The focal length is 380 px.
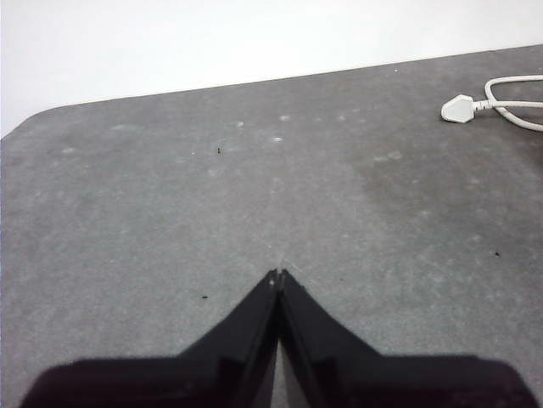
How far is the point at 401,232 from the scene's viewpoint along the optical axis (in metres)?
0.323

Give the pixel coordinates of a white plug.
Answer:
(458, 109)

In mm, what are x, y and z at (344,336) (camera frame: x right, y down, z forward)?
(15, 30, 87)

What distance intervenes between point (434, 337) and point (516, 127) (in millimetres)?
335

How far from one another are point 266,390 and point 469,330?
7.49 inches

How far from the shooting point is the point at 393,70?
2.258 ft

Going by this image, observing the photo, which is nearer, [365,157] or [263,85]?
[365,157]

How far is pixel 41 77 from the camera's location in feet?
2.191

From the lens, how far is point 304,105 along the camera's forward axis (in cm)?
58.8

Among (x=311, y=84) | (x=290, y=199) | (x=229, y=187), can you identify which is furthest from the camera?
(x=311, y=84)

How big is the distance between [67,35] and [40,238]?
16.85 inches

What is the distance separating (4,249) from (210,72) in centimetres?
45.9

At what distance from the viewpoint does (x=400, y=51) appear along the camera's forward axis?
0.721 m

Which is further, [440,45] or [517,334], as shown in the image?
[440,45]

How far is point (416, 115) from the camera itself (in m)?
0.518

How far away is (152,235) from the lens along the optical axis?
35.4cm

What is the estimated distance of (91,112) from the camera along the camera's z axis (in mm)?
663

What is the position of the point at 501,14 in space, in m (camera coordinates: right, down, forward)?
(0.409, -0.350, 0.708)
